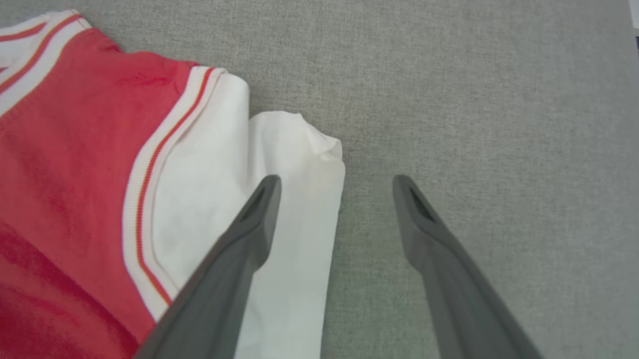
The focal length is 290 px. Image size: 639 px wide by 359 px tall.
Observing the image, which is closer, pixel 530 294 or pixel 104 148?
pixel 104 148

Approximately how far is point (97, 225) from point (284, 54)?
0.385 feet

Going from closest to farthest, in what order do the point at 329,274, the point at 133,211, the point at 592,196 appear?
the point at 133,211 < the point at 329,274 < the point at 592,196

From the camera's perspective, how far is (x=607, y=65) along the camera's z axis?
18.1 centimetres

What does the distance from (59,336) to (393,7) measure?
22.8 cm

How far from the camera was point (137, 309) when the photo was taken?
0.391 feet

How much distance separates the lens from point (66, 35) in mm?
133

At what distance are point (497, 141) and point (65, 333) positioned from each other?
23.0 cm

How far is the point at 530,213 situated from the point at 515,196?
1.4 cm

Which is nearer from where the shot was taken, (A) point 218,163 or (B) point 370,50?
(A) point 218,163

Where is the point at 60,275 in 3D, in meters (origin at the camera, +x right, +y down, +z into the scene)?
(-0.107, 0.040, 0.119)

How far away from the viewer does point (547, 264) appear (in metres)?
0.161

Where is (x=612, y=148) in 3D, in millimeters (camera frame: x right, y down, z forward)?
(200, -21, 175)

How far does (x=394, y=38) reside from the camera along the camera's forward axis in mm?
159

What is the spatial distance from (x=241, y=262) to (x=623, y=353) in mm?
255

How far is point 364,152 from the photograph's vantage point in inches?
5.96

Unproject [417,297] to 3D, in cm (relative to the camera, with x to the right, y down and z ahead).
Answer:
(5.2, 6.3, 15.0)

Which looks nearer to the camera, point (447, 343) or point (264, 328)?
point (447, 343)

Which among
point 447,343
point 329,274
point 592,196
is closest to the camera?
point 447,343

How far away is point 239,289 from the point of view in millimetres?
72

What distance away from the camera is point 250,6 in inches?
5.99

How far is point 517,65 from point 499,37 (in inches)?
0.83

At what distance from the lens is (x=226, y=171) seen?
0.120m
